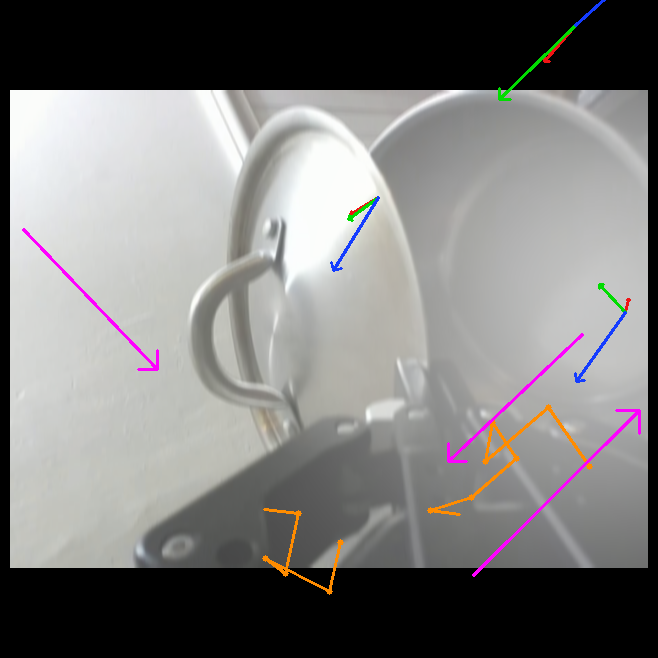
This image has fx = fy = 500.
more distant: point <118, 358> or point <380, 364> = point <118, 358>
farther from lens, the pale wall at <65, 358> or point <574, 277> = pale wall at <65, 358>
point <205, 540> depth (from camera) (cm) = 8.5
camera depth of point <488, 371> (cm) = 33.7
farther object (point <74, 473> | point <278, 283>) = point <74, 473>
